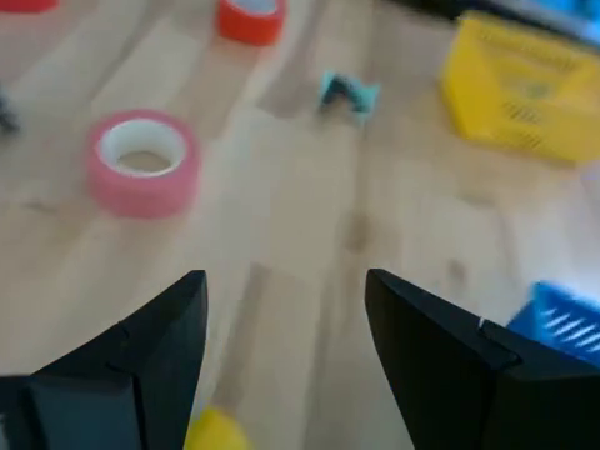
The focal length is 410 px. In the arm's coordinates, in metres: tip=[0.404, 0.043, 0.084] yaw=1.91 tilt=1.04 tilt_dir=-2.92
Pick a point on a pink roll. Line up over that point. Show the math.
Pink roll: pixel (144, 194)
Where the gripper would land: (239, 392)
Gap right in the image ≈ -0.056 m
Gap up in the image ≈ 0.087 m
Image right, in the arm's axes = (cos(yaw), sin(yaw)) = (cos(1.91), sin(1.91)) = (-0.333, 0.943)
Image up, in the arm's axes = (-sin(yaw), cos(yaw)) = (-0.943, -0.333)
Move = gap right × image right + gap up × image up = -0.056 × (-0.333, 0.943) + 0.087 × (-0.943, -0.333) = (-0.063, -0.082) m
Goal = tip + move = (0.404, 0.043) + (-0.063, -0.082) = (0.341, -0.039) m
Length of the move = √((-0.063)² + (-0.082)²) = 0.103 m
Lined up already (within 0.02 m)? 0.103 ≥ 0.02, so no
